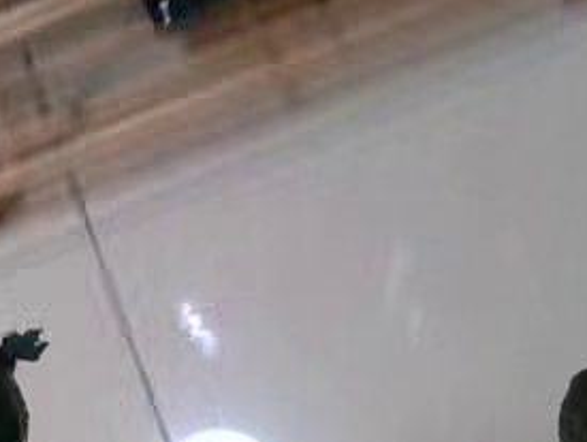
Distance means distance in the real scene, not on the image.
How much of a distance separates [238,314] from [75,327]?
0.464 ft

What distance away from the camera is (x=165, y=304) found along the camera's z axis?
739mm

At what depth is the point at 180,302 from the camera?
2.422 feet

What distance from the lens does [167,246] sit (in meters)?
0.75

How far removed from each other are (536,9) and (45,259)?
49.7 centimetres

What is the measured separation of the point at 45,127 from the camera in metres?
0.77

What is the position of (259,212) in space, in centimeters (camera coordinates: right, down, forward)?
(-3.0, -0.7, 75.6)

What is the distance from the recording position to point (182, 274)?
2.444ft

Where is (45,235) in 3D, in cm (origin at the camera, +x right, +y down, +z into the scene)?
(-22.0, 1.3, 76.1)

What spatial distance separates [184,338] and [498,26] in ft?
1.31

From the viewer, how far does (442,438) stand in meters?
0.69

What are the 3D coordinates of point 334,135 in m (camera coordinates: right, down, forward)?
(0.034, -0.073, 0.776)

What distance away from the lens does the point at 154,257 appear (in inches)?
29.53

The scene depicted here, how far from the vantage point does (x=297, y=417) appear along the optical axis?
707 millimetres

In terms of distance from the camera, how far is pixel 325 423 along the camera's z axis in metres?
0.70

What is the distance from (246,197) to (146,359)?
16.5 centimetres
